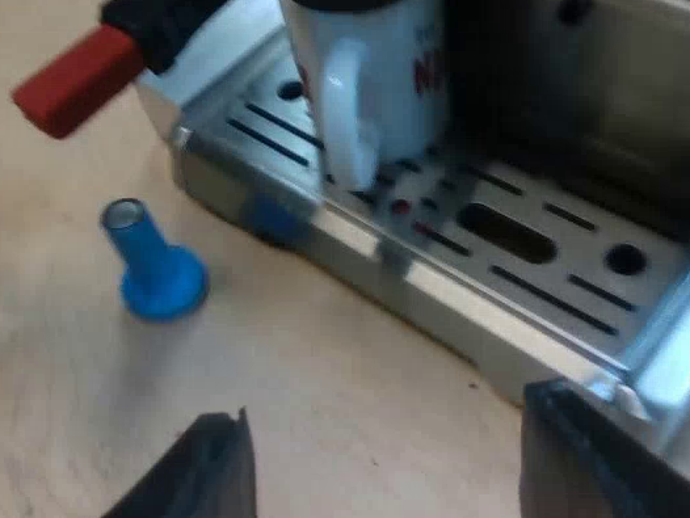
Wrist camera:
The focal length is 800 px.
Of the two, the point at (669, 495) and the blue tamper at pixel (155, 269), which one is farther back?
The blue tamper at pixel (155, 269), it's more distant.

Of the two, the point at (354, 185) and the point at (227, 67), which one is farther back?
The point at (227, 67), it's more distant.

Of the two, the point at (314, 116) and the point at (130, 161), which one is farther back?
The point at (130, 161), it's more distant.

